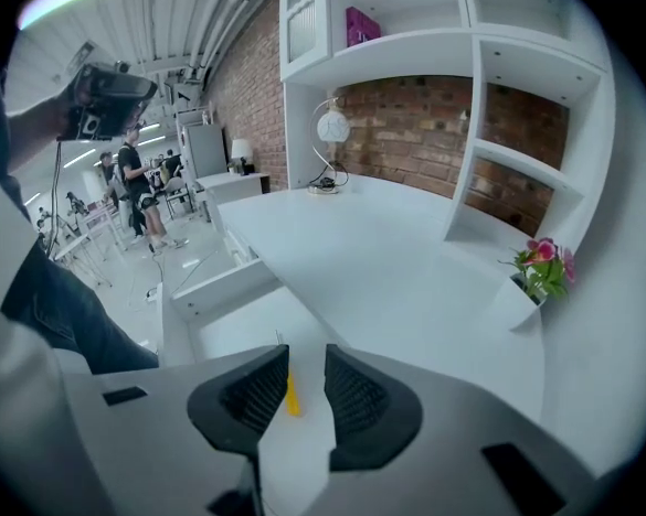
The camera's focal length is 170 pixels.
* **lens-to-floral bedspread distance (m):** floral bedspread not found
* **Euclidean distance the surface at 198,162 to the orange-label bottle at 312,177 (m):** not found
